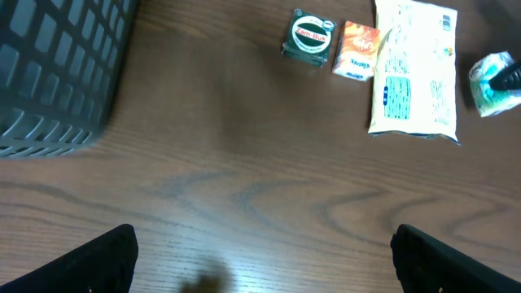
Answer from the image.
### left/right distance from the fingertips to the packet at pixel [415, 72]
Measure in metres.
0.212 metres to the right

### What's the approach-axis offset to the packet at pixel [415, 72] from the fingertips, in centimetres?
~30.2 centimetres

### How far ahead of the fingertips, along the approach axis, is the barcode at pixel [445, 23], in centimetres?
~34.7 centimetres

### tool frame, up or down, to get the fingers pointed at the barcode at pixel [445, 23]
up

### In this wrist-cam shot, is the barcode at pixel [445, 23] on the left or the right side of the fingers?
right

